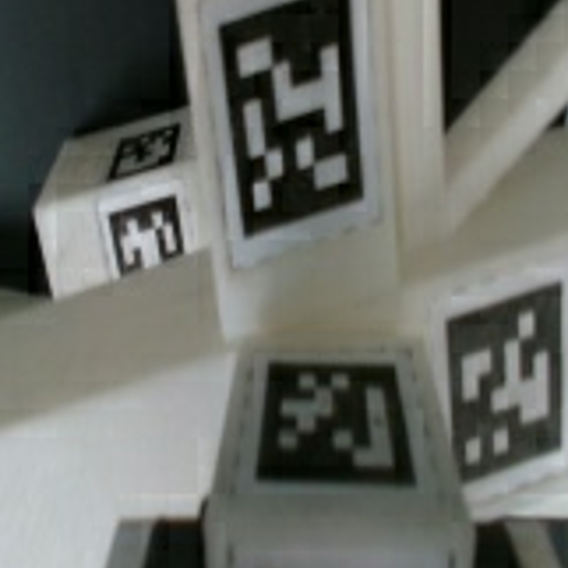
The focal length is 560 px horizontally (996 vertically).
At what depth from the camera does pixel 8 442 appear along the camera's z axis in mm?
97

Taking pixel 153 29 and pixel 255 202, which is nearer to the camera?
pixel 255 202

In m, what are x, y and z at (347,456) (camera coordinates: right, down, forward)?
(0.008, 0.012, 0.070)

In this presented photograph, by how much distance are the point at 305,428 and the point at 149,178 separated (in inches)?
3.93

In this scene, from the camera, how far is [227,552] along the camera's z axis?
0.210 feet

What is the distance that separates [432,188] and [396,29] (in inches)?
0.70

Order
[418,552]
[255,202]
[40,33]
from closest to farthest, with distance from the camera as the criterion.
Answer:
[418,552] → [255,202] → [40,33]

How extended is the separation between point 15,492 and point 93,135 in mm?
96

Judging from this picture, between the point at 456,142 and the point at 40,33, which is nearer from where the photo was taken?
the point at 456,142

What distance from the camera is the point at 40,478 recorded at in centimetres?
9.9

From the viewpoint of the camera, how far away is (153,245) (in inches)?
6.44

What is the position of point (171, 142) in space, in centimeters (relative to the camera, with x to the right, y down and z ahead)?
(-3.4, -2.4, 16.8)

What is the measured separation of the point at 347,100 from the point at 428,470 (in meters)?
0.04

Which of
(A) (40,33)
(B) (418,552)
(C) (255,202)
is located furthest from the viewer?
(A) (40,33)

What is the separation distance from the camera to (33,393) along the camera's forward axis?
0.10m

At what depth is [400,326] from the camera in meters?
0.10

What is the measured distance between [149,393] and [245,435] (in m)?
0.03

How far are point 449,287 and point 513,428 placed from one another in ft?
0.07

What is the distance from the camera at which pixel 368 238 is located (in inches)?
3.63

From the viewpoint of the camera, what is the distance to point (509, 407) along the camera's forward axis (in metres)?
0.10

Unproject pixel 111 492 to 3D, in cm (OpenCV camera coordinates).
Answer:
(-3.1, 2.1, 10.0)

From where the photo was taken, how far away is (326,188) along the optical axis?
9.0 cm

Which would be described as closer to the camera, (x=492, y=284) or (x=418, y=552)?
(x=418, y=552)
